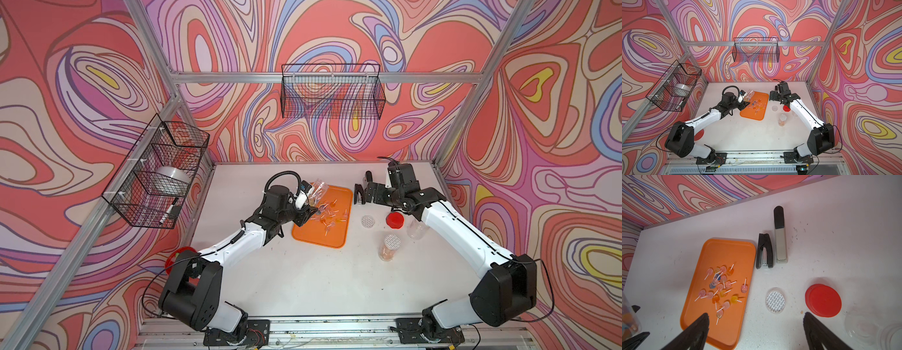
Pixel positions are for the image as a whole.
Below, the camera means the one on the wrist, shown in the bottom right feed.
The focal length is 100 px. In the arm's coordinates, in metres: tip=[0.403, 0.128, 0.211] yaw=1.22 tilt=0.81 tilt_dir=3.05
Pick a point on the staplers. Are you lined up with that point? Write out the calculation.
Staplers: pixel (764, 250)
Where the gripper would land if it went straight down: (775, 303)
Offset right in the picture ≈ -0.024 m
Offset up in the picture ≈ 0.141 m
Picture right, in the arm's axes = (cos(yaw), sin(yaw)) = (cos(1.22), sin(1.22)) = (0.344, 0.939)
Picture up, in the arm's axes = (-sin(yaw), cos(yaw)) = (-0.939, 0.344)
Move = offset right · picture right + offset up · picture up = -0.024 · (0.344, 0.939) + 0.141 · (-0.939, 0.344) = (-0.141, 0.026) m
Target = tip + move = (0.403, 0.128) + (-0.141, 0.026) = (0.262, 0.154) m
Length of the move = √((-0.141)² + 0.026²) = 0.143 m
Lined up (within 0.02 m)? 0.143 ≥ 0.02, so no
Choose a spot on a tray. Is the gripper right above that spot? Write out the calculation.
Tray: pixel (727, 247)
Where the gripper would land if it went straight down: (775, 303)
Offset right in the picture ≈ -0.163 m
Offset up in the picture ≈ 0.176 m
Picture right, in the arm's axes = (cos(yaw), sin(yaw)) = (cos(1.22), sin(1.22)) = (0.344, 0.939)
Picture up, in the arm's axes = (-sin(yaw), cos(yaw)) = (-0.939, 0.344)
Move = offset right · picture right + offset up · picture up = -0.163 · (0.344, 0.939) + 0.176 · (-0.939, 0.344) = (-0.221, -0.093) m
Target = tip + move = (0.403, 0.128) + (-0.221, -0.093) = (0.182, 0.035) m
Length of the move = √((-0.221)² + (-0.093)²) = 0.240 m
Lined up (within 0.02 m)? 0.240 ≥ 0.02, so no
